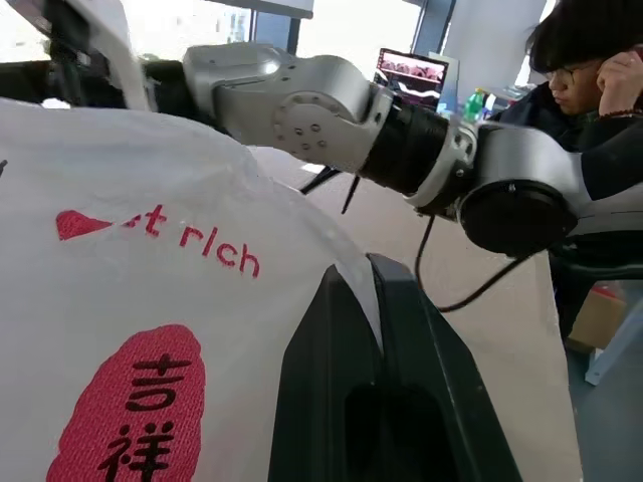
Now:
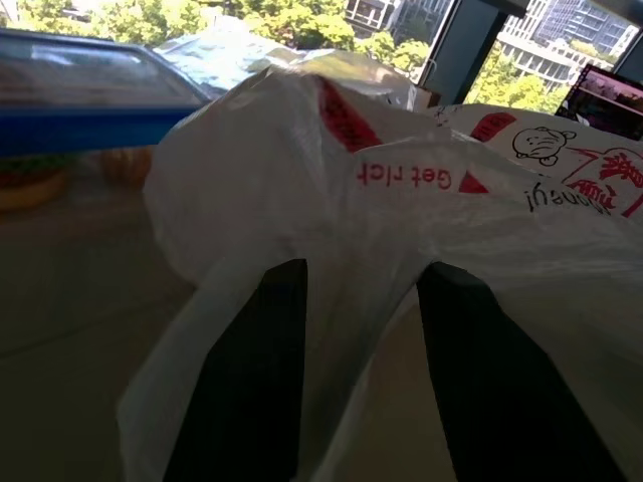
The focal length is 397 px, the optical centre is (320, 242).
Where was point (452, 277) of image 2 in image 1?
on the gripper
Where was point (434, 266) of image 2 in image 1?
on the gripper
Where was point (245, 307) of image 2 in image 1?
on the gripper
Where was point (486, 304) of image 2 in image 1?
on the gripper
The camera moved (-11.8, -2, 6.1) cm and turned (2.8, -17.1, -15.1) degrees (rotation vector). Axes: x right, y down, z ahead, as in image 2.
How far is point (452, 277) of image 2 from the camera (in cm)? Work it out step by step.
Same point in image 1: it moves with the camera, so can't triangulate
Depth by eye ≈ 8.6 cm
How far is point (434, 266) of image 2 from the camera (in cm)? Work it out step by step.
Same point in image 1: it moves with the camera, so can't triangulate
Depth by eye ≈ 9.5 cm
